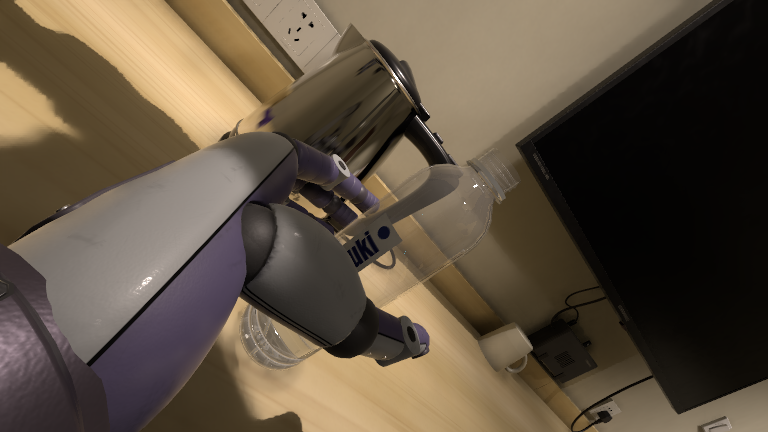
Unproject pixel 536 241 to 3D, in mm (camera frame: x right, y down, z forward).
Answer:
(359, 60, 653)

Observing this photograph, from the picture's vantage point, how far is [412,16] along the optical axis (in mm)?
457

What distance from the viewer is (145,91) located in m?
0.260

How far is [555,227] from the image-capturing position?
63.9cm

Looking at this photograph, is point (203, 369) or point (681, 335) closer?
point (203, 369)

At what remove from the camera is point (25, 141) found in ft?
0.506

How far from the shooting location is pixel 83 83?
20.9 centimetres

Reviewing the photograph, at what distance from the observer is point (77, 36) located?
233 millimetres

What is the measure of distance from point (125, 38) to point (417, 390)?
49.2 centimetres

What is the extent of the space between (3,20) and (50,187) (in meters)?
0.145

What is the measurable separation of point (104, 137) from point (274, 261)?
216 millimetres

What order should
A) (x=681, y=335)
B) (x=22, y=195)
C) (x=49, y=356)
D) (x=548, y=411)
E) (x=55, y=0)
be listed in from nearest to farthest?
(x=49, y=356)
(x=22, y=195)
(x=55, y=0)
(x=681, y=335)
(x=548, y=411)

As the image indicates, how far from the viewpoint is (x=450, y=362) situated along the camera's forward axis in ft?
1.501

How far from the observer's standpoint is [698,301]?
59.9cm

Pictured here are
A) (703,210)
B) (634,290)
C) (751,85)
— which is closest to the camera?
(751,85)

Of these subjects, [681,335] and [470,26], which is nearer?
[470,26]

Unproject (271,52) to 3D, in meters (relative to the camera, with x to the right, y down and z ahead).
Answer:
(-0.191, -0.277, 0.471)

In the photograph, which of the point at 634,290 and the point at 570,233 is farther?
the point at 634,290

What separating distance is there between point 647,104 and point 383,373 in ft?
1.760

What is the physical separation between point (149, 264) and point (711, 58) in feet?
2.165

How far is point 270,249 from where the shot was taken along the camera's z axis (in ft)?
0.255

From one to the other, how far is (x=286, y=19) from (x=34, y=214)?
0.439 meters

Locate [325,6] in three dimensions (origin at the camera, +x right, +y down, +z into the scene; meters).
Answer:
(-0.094, -0.337, 0.447)
